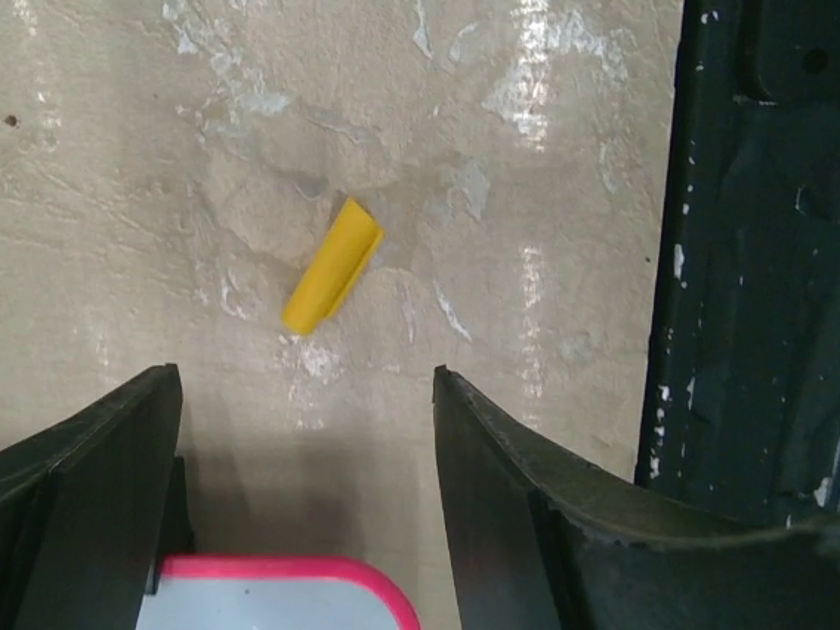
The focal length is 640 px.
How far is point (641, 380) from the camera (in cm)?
20.2
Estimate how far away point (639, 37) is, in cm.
17.1
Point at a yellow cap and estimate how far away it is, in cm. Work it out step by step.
Location: (355, 234)
Edge pixels: (295, 333), (368, 212)
Apparent size = √((368 − 295)² + (333 − 212)²) = 141 px
Actual size ≈ 4.2 cm
Distance from the camera = focal length × actual size / apparent size = 640 × 4.2 / 141 = 19.1 cm
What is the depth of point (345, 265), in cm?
18.0
